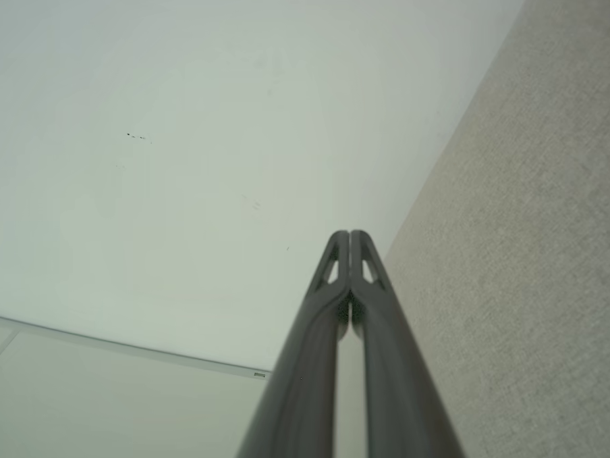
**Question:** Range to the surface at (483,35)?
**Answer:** Roughly 47.0 centimetres.

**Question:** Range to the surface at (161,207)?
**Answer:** Roughly 79.1 centimetres.

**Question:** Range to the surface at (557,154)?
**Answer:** Roughly 18.9 centimetres.

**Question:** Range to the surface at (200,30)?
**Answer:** Roughly 54.3 centimetres.

